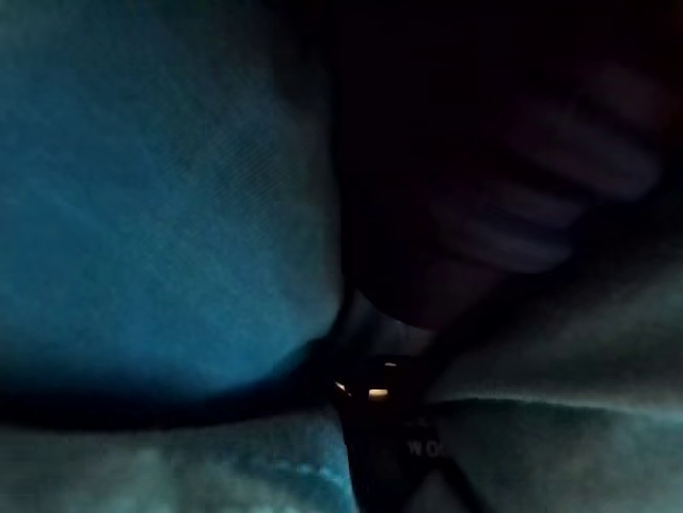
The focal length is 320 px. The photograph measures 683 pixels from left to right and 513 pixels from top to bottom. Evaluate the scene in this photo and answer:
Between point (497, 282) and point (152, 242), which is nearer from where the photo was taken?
point (152, 242)

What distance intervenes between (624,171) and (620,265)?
0.019 m

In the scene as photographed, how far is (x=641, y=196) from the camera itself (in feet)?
0.224

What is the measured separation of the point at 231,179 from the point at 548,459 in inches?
3.28

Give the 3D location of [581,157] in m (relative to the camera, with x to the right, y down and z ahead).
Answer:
(0.047, -0.022, 0.066)

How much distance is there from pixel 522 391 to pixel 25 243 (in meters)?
0.091

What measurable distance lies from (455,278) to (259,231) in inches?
1.78

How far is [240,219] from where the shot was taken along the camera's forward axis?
61 mm

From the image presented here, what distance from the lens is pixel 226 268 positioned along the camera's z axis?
0.060 m

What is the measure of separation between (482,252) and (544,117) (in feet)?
0.105

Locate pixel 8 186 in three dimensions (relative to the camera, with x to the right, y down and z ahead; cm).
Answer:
(-4.3, -1.0, 4.0)

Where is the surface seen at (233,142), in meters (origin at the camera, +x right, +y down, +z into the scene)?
(-0.022, -0.024, 0.062)

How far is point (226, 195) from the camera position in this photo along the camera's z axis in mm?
61

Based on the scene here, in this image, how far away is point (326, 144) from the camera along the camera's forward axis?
0.067 metres

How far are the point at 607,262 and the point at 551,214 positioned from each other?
0.017 meters

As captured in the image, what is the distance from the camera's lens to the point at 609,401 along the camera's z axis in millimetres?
64

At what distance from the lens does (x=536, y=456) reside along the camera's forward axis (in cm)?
6.6

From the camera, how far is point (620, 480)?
0.197 ft

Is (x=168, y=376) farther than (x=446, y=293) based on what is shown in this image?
No

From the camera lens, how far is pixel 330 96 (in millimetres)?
66
